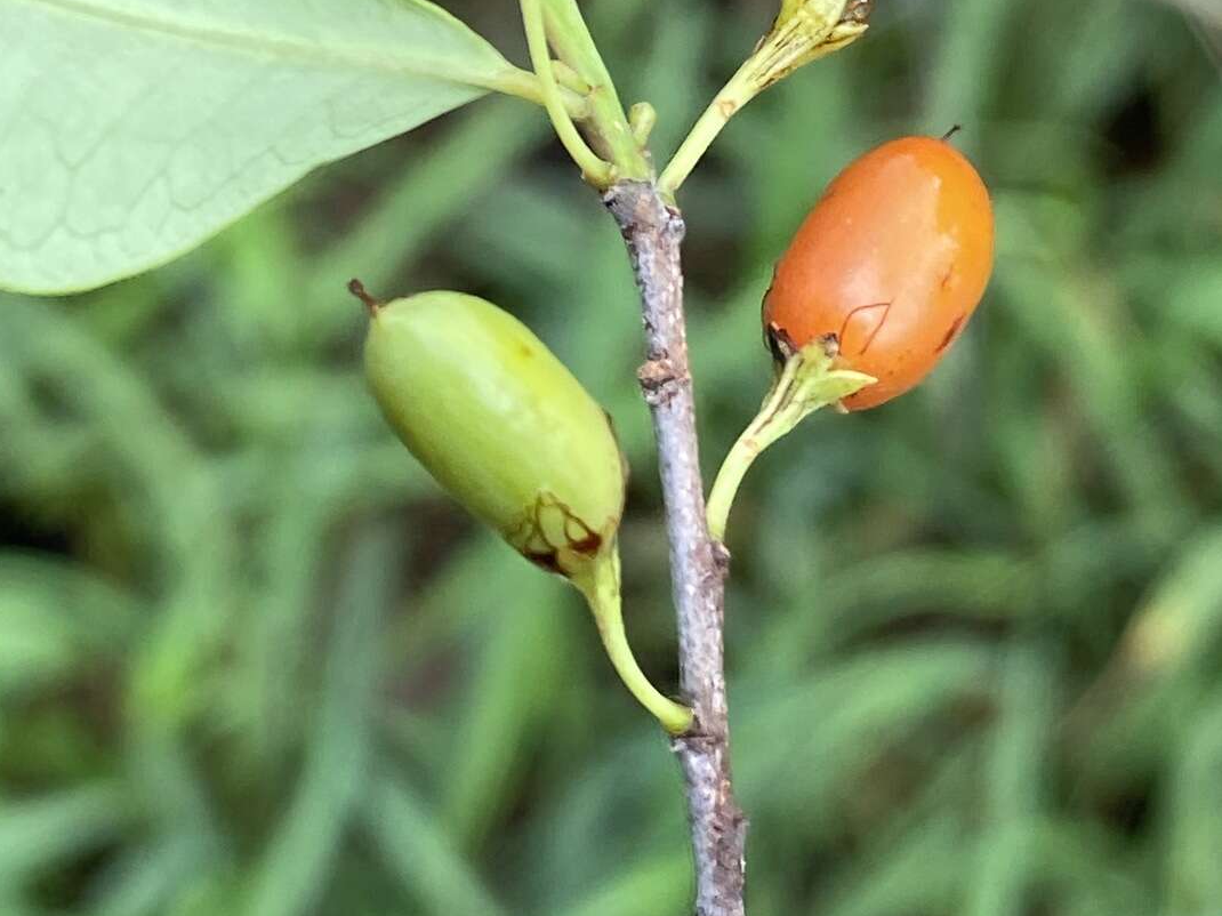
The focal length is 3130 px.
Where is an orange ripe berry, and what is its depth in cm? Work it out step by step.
Location: (886, 263)
Edges: (846, 403), (955, 149)
Span in pixels = √((955 − 846)² + (403 − 149)²) = 276 px
Actual span ≈ 1.1 cm
Distance = focal length × actual span ÷ span in pixels = 3130 × 1.1 ÷ 276 = 12.5 cm
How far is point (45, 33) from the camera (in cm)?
11.1
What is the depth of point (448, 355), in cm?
11.1
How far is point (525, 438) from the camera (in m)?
0.112
